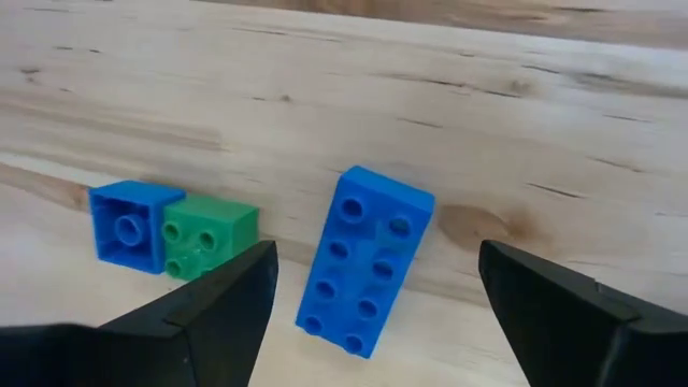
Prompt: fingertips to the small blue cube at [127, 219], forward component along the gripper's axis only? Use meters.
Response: Still 0.034 meters.

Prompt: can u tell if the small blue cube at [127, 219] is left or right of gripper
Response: Left.

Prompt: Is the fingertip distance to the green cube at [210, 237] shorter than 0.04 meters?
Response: no

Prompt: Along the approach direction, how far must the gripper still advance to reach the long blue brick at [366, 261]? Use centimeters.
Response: That'd be 0.8 centimeters.

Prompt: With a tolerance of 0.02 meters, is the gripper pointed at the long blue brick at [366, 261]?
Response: yes

